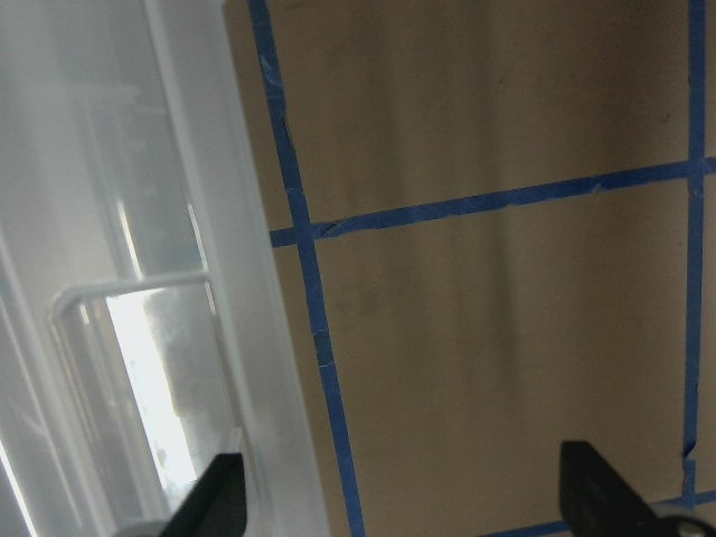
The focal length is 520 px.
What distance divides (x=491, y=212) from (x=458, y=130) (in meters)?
0.052

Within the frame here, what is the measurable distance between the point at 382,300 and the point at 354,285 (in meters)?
0.020

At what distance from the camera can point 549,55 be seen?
0.942 ft

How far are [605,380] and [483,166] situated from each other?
168 millimetres

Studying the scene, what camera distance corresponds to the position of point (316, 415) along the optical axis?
1.096 ft

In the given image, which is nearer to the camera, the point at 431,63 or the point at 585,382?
the point at 431,63

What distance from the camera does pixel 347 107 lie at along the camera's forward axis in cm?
28.6

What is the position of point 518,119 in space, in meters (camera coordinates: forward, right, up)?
(0.295, 0.090, 0.085)

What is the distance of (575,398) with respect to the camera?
34.6 centimetres

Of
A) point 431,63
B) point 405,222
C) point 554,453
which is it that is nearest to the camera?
point 431,63

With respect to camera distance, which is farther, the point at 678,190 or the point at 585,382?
the point at 585,382

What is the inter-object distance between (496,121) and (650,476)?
274 mm

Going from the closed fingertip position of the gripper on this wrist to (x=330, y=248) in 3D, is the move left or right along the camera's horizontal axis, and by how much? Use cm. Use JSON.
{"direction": "left", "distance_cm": 2.9}

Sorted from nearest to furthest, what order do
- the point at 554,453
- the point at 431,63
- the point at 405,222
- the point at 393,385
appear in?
the point at 431,63 → the point at 405,222 → the point at 393,385 → the point at 554,453

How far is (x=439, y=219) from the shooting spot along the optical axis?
0.307 meters

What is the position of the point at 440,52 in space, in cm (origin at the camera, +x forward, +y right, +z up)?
(28.2, 4.3, 11.8)

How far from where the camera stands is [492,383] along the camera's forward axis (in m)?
0.338

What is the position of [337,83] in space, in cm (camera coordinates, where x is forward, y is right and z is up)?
(28.3, -1.3, 10.1)

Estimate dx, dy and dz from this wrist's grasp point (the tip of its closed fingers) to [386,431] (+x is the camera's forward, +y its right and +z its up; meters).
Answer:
(0.182, 0.005, -0.049)

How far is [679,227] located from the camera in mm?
320

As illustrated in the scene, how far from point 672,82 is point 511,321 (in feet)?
0.545

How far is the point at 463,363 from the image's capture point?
0.333 meters

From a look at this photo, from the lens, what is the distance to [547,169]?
0.304m

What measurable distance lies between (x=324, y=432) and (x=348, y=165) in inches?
6.75

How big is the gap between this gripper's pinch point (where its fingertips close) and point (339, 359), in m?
0.167

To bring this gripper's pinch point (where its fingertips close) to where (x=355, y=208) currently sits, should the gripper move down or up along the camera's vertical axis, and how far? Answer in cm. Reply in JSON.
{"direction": "up", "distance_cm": 9.2}

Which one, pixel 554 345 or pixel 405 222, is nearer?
pixel 405 222
